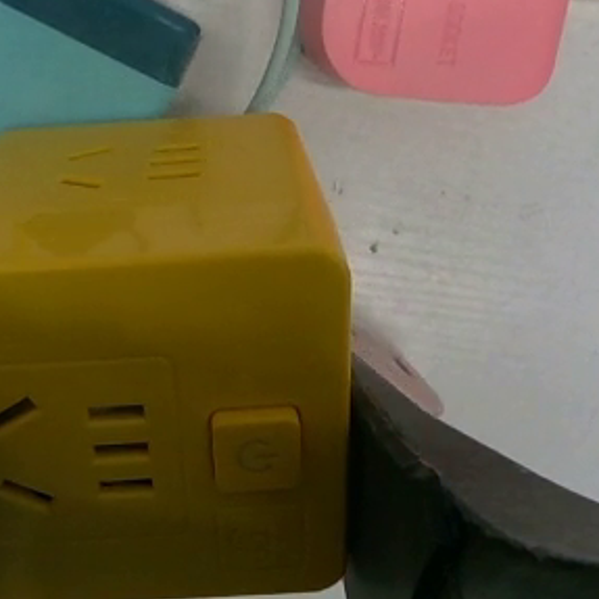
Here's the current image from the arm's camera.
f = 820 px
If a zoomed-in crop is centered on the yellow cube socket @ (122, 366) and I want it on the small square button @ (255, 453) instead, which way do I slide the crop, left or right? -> right
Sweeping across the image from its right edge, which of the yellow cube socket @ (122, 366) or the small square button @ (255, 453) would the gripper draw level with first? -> the small square button
